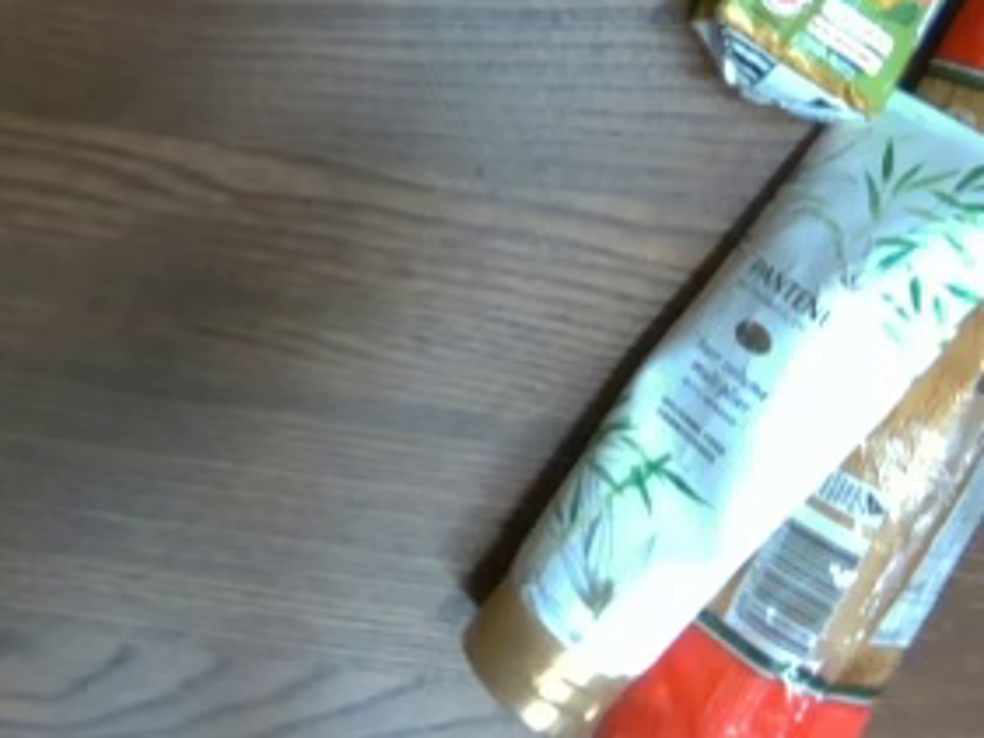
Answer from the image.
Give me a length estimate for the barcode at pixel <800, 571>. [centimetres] 3.9 centimetres
